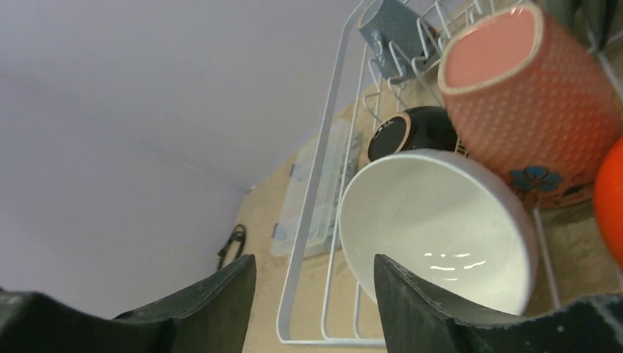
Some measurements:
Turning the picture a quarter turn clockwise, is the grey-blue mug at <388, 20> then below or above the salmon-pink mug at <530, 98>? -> above
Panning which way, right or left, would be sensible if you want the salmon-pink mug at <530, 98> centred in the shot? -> right
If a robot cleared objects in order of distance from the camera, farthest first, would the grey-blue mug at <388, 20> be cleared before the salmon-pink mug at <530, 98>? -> yes
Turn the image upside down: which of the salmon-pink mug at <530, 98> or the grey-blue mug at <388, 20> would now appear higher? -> the salmon-pink mug
